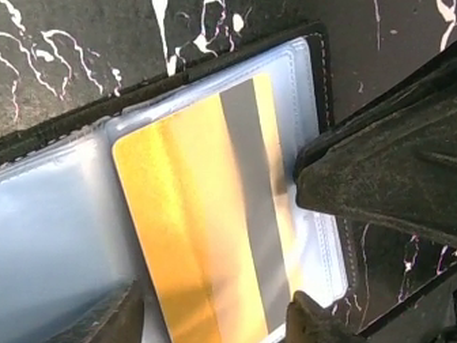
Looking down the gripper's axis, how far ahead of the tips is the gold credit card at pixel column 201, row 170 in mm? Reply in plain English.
Estimated 27 millimeters.
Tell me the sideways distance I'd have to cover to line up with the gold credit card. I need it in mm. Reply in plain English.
Best guess: 3 millimeters to the left.
